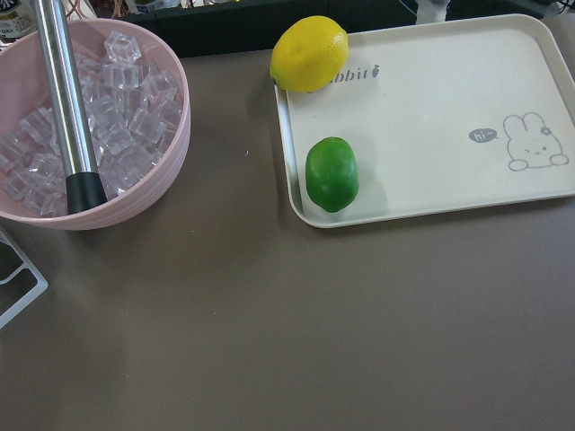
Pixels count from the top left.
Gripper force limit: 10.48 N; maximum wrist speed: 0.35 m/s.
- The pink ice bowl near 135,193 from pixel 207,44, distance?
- roughly 0.234 metres
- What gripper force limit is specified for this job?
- 10.48 N.
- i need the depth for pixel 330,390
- roughly 0.344 metres
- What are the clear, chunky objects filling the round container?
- They appear to be ice cubes, either real or artificial.
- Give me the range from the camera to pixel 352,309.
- roughly 0.367 metres
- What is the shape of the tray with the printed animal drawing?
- Rectangular with rounded corners.
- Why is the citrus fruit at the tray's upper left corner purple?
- The fruit at that corner is not purple; it is yellow.
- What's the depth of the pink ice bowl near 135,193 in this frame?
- roughly 0.316 metres
